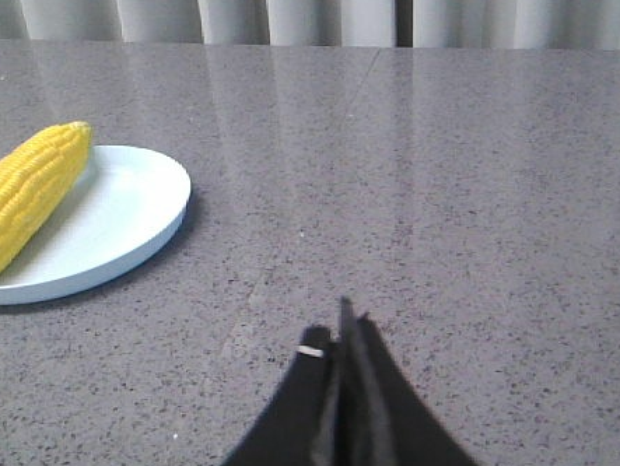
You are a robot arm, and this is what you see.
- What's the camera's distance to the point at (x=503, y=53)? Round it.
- It's about 74 centimeters away.
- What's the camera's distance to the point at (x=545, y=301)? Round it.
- It's about 39 centimeters away.
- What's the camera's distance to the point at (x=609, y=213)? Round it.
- It's about 46 centimeters away.
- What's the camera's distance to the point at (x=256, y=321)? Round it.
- It's about 39 centimeters away.
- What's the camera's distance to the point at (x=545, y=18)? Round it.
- It's about 74 centimeters away.
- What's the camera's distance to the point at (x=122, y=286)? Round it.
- It's about 43 centimeters away.
